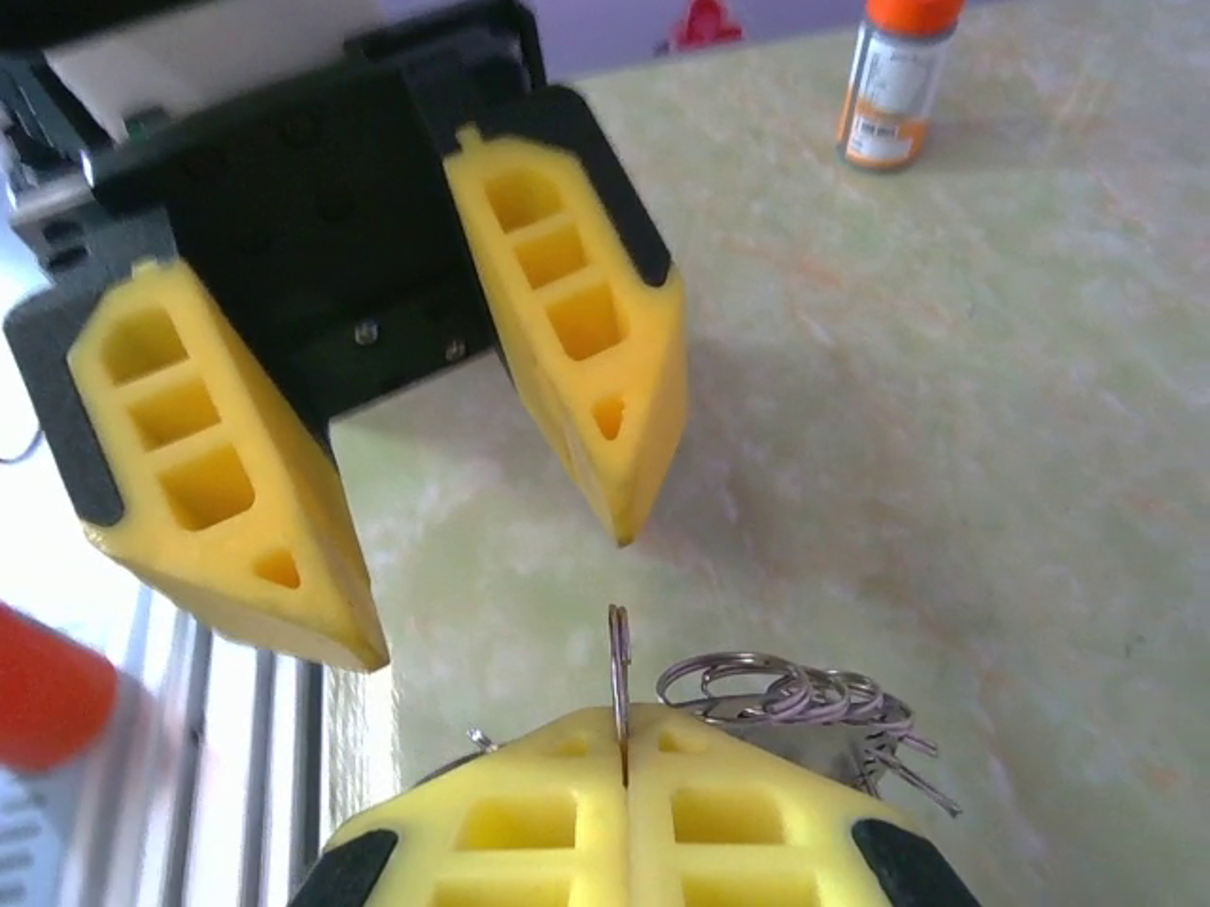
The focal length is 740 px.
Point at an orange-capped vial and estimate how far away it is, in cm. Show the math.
Pixel: (904, 36)
Endpoints: (854, 67), (934, 90)
Size in pixels = sqrt((934 - 854)^2 + (90 - 67)^2) = 83 px
True size: about 4.9 cm
Distance = focal length * true size / size in pixels = 740 * 4.9 / 83 = 43.7 cm
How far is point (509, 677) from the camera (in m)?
0.31
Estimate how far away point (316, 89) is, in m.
0.12
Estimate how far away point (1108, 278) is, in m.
0.41
